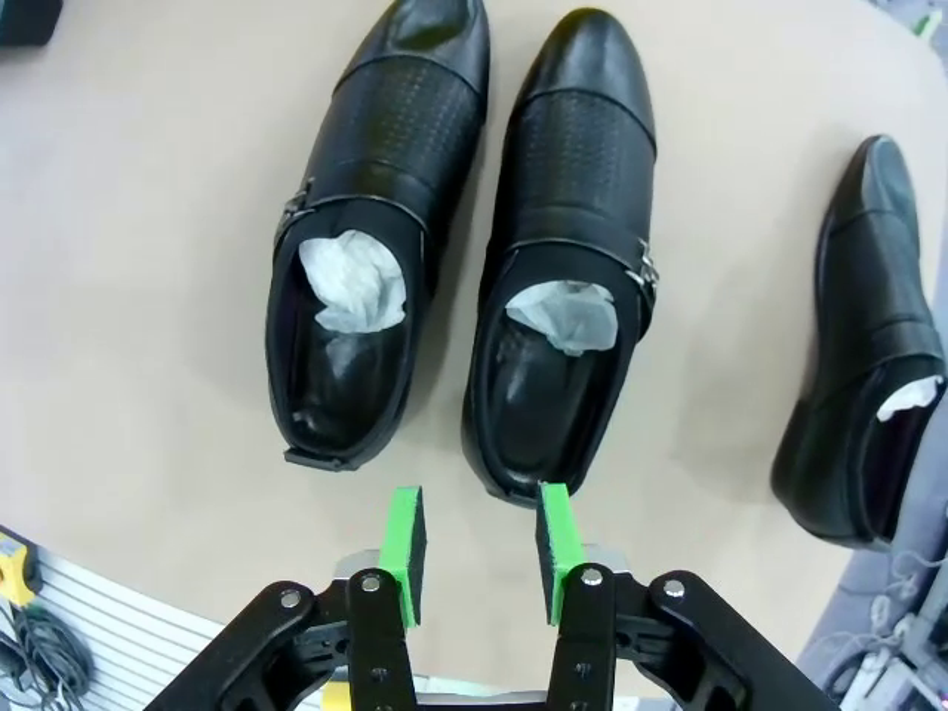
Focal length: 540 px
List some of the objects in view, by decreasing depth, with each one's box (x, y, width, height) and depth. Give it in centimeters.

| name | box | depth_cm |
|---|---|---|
| white tissue paper | [505, 280, 113, 77] | 26.1 |
| black leather shoe | [772, 136, 173, 412] | 25.6 |
| white tissue paper | [877, 376, 65, 46] | 24.1 |
| white tissue paper | [298, 230, 108, 103] | 23.9 |
| black leather shoe | [265, 0, 224, 470] | 22.7 |
| black leather shoe | [464, 9, 192, 496] | 22.7 |

